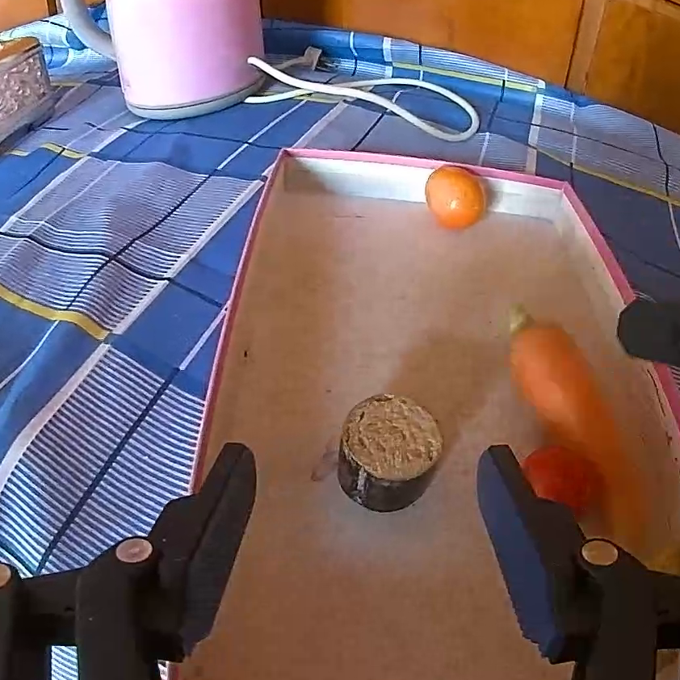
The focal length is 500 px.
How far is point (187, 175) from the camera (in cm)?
33.0
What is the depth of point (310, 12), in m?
0.504
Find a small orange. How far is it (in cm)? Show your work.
Position in the image: (455, 195)
Edges: (441, 167), (469, 225)
Apparent size = sqrt((469 - 441)**2 + (225 - 167)**2) = 64 px
Real size ~ 3.9 cm
Distance = focal length * real size / apparent size = 500 * 3.9 / 64 = 30.5 cm
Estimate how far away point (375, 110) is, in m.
0.424
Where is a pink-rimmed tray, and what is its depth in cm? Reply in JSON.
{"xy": [366, 648], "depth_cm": 13.6}
